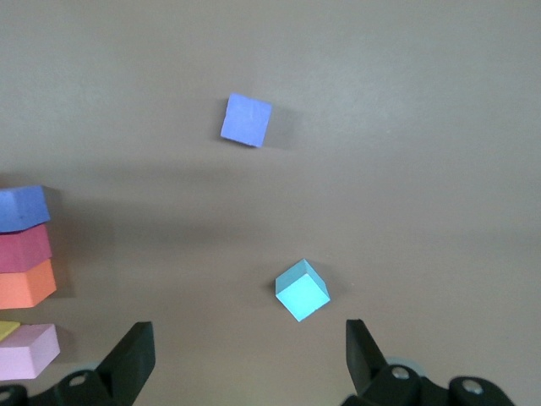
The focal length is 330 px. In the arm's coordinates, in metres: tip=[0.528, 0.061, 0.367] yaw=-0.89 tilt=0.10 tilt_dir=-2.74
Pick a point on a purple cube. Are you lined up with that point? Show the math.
Purple cube: pixel (246, 118)
Spot straight below the gripper: (269, 193)
Error right in the image ≈ -0.028 m
Error up in the image ≈ 0.113 m
Image right, in the arm's axes = (cos(yaw), sin(yaw)) = (cos(-0.89), sin(-0.89)) = (0.629, -0.777)
Image up, in the arm's axes = (-sin(yaw), cos(yaw)) = (0.777, 0.629)
Move = error right × image right + error up × image up = -0.028 × (0.629, -0.777) + 0.113 × (0.777, 0.629) = (0.070, 0.093) m
New position = tip + move = (0.528, 0.061) + (0.070, 0.093) = (0.598, 0.154) m
Length of the move = √(0.070² + 0.093²) = 0.116 m
Lined up (within 0.02 m)? 0.116 ≥ 0.02, so no
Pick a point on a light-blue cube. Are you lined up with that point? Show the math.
Light-blue cube: pixel (302, 290)
Spot straight below the gripper: (269, 193)
Error right in the image ≈ 0.049 m
Error up in the image ≈ -0.141 m
Image right, in the arm's axes = (cos(yaw), sin(yaw)) = (cos(-0.89), sin(-0.89)) = (0.629, -0.777)
Image up, in the arm's axes = (-sin(yaw), cos(yaw)) = (0.777, 0.629)
Move = error right × image right + error up × image up = 0.049 × (0.629, -0.777) + (-0.141) × (0.777, 0.629) = (-0.079, -0.127) m
New position = tip + move = (0.528, 0.061) + (-0.079, -0.127) = (0.449, -0.066) m
Length of the move = √((-0.079)² + (-0.127)²) = 0.150 m
Lined up (within 0.02 m)? 0.150 ≥ 0.02, so no
